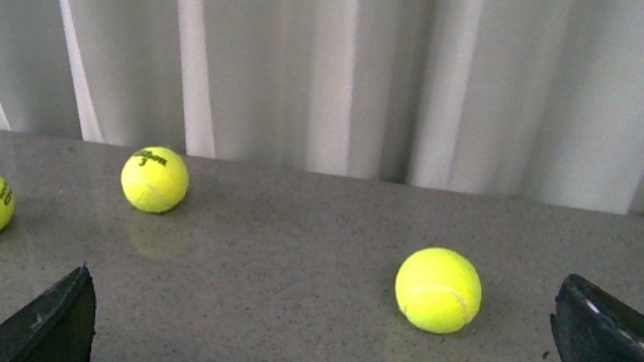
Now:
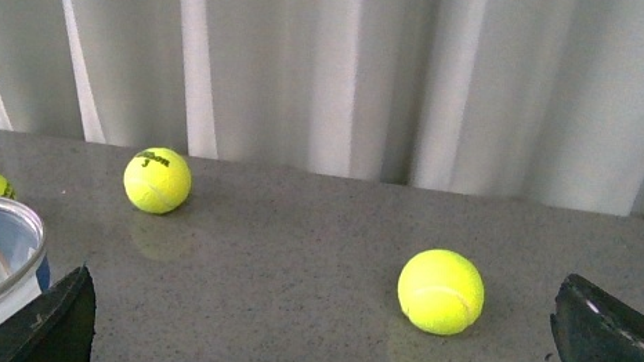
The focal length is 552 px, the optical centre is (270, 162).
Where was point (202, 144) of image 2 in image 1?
[199, 143]
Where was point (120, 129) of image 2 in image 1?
[118, 128]
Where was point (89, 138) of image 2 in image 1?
[86, 138]
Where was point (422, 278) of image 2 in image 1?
[419, 276]
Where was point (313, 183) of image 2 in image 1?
[310, 182]
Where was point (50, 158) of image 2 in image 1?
[48, 158]
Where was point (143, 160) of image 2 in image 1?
[140, 160]
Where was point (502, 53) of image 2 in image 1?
[499, 51]
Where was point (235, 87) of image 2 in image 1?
[233, 87]
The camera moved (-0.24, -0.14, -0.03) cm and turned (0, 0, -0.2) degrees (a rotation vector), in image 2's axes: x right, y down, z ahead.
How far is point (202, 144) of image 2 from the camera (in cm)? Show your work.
In image 1: (199, 143)
Lens distortion: small
Corrected for the turn = (199, 143) rotated by (0, 0, 0.2) degrees = (199, 143)
Disparity in x = 199 - 202 = -3 px, too small to triangulate
Depth ≈ 69.5 cm
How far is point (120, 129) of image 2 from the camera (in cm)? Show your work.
In image 1: (118, 128)
Lens distortion: small
Corrected for the turn = (118, 128) rotated by (0, 0, 0.2) degrees = (118, 127)
Disparity in x = 118 - 120 = -2 px, too small to triangulate
Depth ≈ 72.4 cm
